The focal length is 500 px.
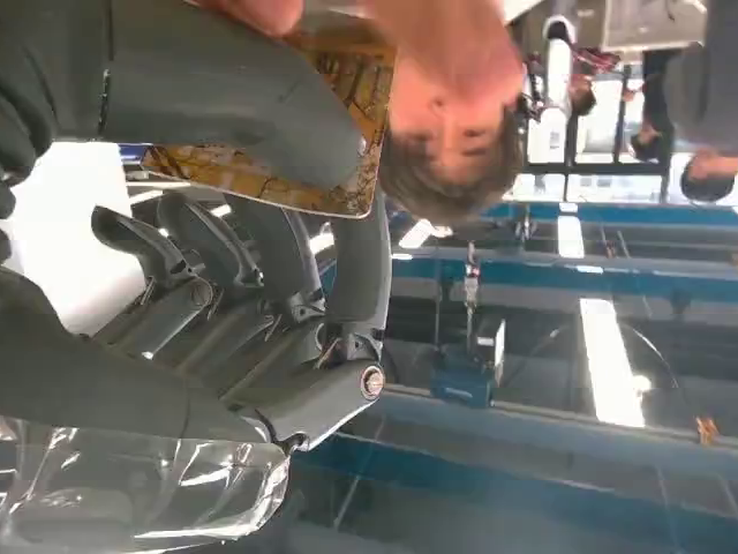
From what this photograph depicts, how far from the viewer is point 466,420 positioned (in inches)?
92.55

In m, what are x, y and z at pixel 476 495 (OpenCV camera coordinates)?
(0.472, 0.962, 2.200)

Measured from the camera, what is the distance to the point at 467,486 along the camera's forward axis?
7.218ft

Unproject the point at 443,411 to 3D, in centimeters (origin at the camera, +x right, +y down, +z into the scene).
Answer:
(35.1, 63.8, 238.0)

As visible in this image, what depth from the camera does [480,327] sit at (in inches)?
85.00

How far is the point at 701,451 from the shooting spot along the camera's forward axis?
6.610 ft

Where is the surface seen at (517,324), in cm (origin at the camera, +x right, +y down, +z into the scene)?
(98.6, 32.0, 337.1)

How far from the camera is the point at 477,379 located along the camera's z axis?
2123 mm

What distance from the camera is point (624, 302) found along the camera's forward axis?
3.468 metres

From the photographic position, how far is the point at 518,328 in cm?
336.9

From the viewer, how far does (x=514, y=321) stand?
3392 mm

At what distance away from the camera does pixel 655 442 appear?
2.084m

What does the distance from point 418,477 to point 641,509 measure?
0.896 metres
